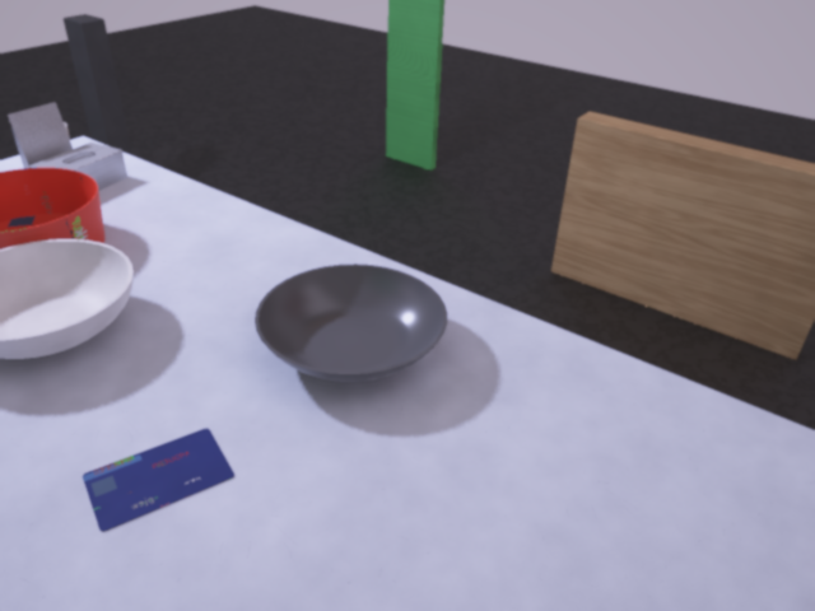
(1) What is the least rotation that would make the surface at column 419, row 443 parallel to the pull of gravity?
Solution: 90 degrees
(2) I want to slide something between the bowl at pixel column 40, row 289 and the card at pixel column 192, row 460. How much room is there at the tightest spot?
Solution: 116 mm
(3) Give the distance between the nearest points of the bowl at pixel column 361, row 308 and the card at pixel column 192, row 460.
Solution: 70 mm
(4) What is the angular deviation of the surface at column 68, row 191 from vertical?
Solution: 4 degrees
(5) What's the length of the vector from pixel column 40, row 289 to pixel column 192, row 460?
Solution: 267 mm
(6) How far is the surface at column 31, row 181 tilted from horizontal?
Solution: 86 degrees
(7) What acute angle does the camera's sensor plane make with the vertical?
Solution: 34 degrees
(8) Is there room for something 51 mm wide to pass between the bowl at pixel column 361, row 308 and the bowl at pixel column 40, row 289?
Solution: yes
